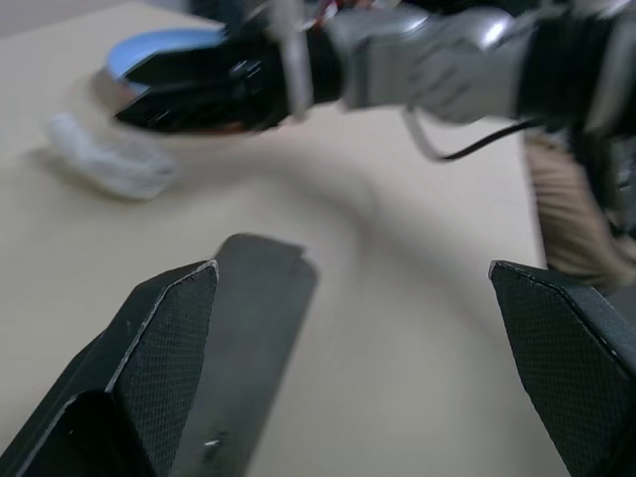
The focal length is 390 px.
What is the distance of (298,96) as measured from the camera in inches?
9.96

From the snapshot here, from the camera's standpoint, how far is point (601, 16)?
7.92 inches

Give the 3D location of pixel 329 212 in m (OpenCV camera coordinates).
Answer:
(0.010, -0.024, 0.318)

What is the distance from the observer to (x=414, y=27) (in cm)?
24.1

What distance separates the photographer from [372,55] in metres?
0.247

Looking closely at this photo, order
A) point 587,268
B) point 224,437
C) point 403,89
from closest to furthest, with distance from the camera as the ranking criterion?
point 224,437
point 403,89
point 587,268

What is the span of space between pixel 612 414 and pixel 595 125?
214 mm

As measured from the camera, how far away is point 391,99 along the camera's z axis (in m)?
0.264

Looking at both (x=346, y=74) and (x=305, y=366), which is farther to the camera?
(x=346, y=74)

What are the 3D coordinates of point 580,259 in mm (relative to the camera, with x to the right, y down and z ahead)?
(592, 39, 876)

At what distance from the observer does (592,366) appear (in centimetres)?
6.3

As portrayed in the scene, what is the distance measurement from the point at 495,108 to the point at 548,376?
0.670 ft

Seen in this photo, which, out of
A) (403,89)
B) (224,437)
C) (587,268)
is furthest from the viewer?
(587,268)

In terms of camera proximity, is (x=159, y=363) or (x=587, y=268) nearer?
(x=159, y=363)

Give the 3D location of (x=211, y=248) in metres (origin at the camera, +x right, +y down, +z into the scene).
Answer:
(-0.072, 0.005, 0.266)

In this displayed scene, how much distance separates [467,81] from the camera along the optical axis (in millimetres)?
232

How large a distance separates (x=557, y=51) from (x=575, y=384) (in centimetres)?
20.9

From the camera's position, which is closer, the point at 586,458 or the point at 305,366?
the point at 586,458

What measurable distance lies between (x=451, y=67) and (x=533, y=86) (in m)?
0.047

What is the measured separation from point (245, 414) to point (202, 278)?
0.129 metres

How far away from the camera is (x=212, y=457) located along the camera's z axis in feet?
0.581

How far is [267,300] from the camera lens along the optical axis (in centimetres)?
24.4

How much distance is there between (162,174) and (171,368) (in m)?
0.268
